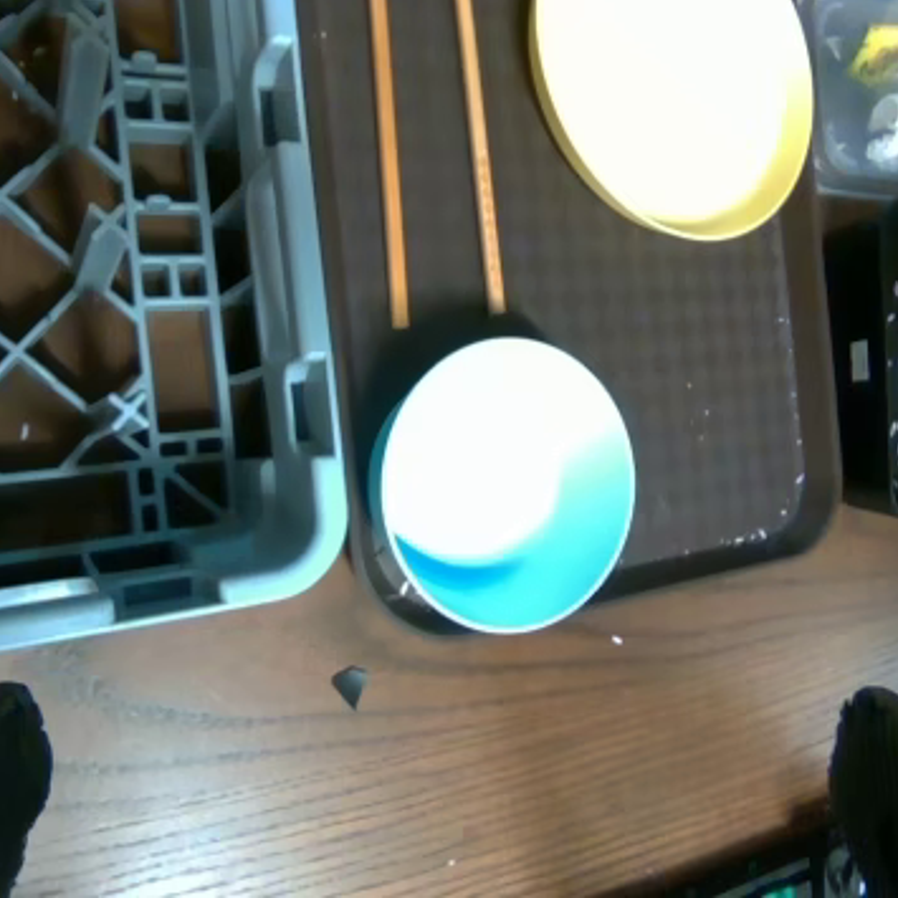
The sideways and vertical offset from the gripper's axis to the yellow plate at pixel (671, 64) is 12.9 centimetres right and 6.2 centimetres up.
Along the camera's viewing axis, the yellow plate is 43.5 centimetres out.
